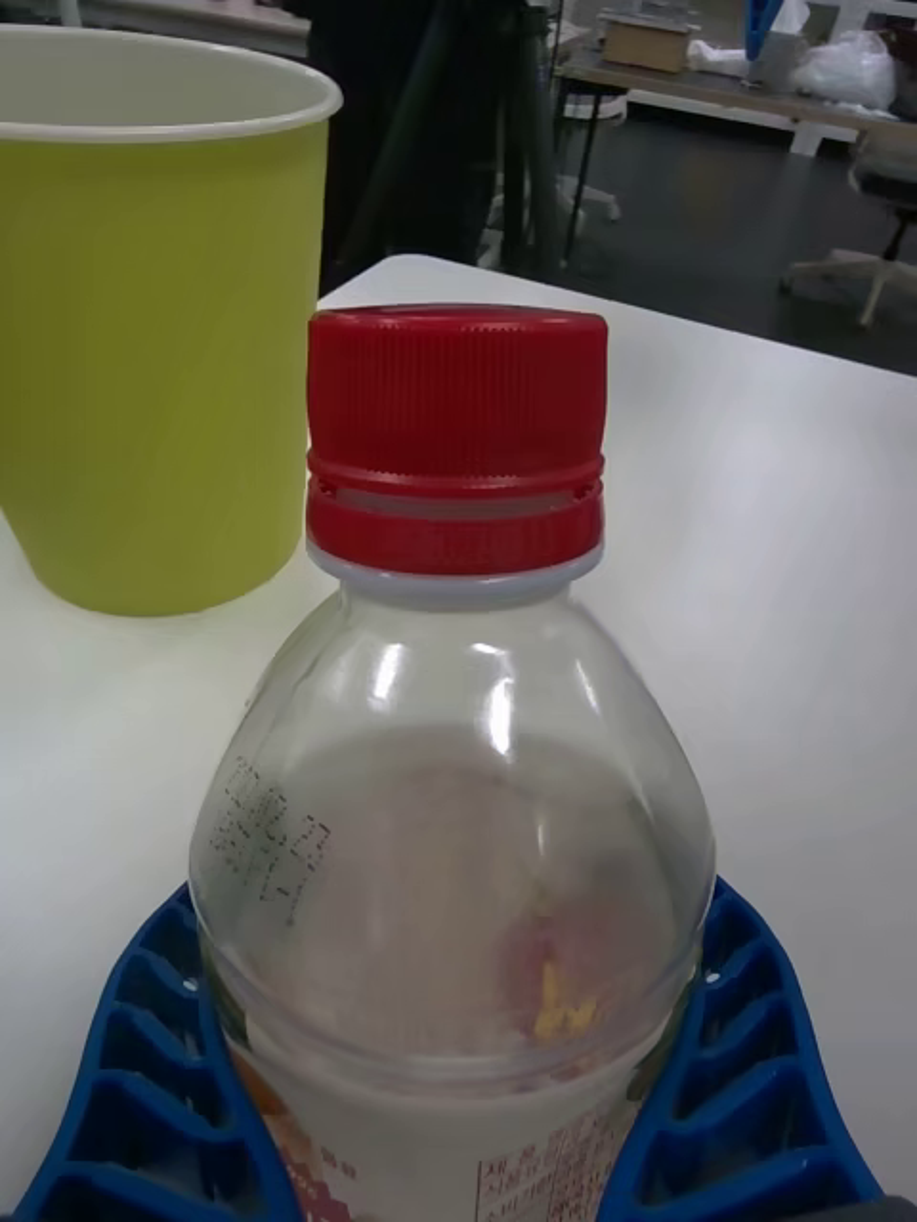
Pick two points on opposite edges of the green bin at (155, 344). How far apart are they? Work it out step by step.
Physical size ~ 28.9 cm
Edge pixels: (120, 614), (173, 38)
Size in pixels = sqrt((173 - 120)**2 + (614 - 38)**2) = 578 px
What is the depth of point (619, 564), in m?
0.472
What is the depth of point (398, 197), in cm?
125.0
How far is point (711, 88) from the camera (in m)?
2.169
